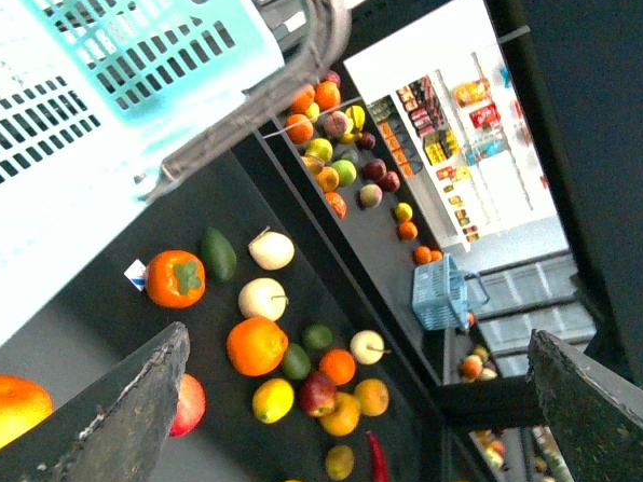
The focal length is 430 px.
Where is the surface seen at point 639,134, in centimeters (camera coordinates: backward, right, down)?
(-36.4, 26.8, -9.0)

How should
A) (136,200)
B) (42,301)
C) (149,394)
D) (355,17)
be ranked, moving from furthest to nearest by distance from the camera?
1. (355,17)
2. (136,200)
3. (42,301)
4. (149,394)

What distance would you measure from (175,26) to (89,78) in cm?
10.7

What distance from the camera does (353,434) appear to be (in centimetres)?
97.8

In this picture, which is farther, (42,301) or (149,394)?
(42,301)

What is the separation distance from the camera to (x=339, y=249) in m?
1.152

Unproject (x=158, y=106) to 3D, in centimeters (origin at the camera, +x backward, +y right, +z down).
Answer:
(-43.5, -16.6, -13.7)

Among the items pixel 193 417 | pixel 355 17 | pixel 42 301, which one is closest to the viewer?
pixel 42 301

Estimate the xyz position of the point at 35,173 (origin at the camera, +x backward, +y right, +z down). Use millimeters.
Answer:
(-361, -243, -58)

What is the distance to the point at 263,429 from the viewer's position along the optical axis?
0.729 meters

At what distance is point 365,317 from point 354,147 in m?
0.767

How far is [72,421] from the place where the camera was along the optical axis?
66 millimetres

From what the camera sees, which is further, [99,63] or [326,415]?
[326,415]

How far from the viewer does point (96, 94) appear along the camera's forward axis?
0.431m

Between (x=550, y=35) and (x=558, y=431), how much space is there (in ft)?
1.147

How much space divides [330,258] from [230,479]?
53.1cm

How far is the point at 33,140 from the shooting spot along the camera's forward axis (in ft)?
1.180

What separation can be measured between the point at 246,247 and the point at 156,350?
770 millimetres

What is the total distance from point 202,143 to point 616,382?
175 millimetres

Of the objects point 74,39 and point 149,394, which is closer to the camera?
point 149,394

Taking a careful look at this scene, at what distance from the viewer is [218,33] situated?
392 mm

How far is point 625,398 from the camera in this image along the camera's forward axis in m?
0.075

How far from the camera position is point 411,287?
5.638 feet
